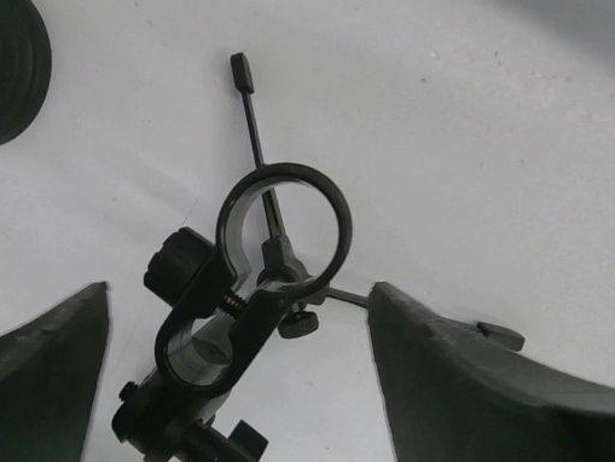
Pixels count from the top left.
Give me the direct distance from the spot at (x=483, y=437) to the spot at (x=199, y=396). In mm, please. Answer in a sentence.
The distance separating the spot at (x=483, y=437) and the spot at (x=199, y=396) is roughly 59 millimeters.
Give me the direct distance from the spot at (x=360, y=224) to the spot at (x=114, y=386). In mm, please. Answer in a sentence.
The distance separating the spot at (x=360, y=224) and the spot at (x=114, y=386) is roughly 192 millimeters.
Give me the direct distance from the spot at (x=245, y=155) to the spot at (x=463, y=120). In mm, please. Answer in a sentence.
The distance separating the spot at (x=245, y=155) and the spot at (x=463, y=120) is roughly 118 millimeters.
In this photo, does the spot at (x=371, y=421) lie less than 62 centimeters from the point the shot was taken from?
Yes.
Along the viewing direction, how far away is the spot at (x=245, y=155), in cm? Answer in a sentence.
The spot at (x=245, y=155) is at a depth of 29.9 centimeters.
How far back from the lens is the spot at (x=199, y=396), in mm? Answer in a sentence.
The camera sees the spot at (x=199, y=396) at a depth of 112 millimeters.
